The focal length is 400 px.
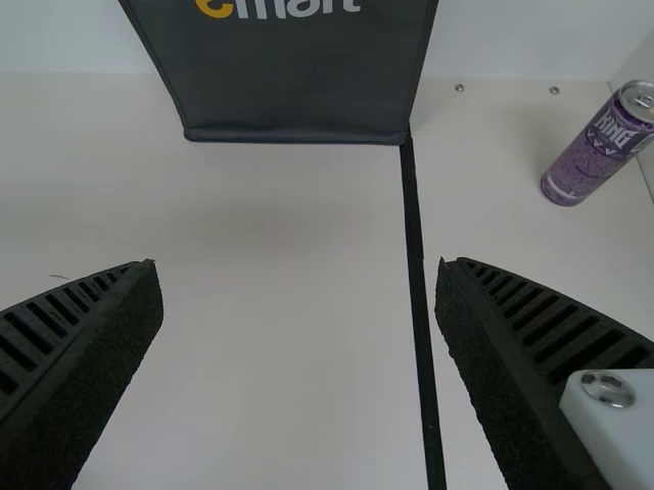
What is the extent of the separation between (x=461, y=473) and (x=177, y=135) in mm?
518

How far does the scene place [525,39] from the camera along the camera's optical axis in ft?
1.78

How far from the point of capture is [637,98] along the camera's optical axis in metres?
0.38

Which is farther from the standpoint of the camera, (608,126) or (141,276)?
(608,126)

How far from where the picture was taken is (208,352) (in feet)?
1.38

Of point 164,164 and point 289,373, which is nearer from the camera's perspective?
point 289,373

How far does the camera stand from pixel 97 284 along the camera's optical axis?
97 mm

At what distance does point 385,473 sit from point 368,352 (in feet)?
0.37

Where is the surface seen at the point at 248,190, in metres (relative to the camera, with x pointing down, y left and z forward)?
(-0.068, 0.099, 0.505)

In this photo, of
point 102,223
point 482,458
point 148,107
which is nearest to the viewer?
point 482,458

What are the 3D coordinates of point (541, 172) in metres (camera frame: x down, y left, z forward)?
(-0.096, -0.281, 0.526)

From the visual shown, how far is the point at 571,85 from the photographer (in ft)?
1.95

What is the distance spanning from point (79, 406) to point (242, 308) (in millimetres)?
371

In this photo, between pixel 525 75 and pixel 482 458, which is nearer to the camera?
pixel 482 458

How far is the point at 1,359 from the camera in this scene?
7.1 centimetres

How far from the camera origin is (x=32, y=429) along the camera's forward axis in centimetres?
6.2

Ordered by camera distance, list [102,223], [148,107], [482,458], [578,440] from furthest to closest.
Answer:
[148,107], [102,223], [482,458], [578,440]

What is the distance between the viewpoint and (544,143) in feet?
1.79

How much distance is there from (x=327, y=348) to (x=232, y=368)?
100mm

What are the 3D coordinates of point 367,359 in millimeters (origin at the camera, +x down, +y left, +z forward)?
(120, -41, 419)

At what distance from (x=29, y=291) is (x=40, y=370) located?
1.547 feet

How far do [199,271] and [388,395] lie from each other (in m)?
0.25

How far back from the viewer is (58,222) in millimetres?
482
